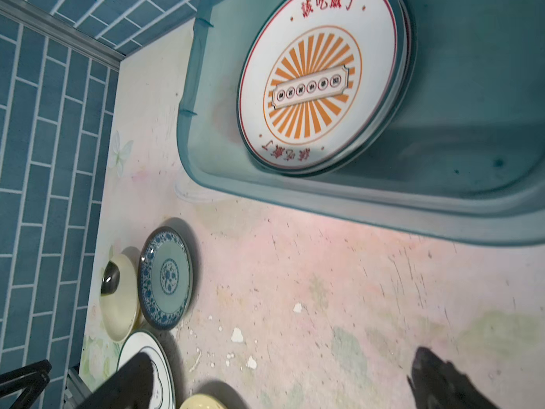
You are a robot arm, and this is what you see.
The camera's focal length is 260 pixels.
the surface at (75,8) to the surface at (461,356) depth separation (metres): 0.336
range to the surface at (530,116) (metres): 0.191
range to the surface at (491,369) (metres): 0.188
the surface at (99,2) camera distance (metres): 0.510
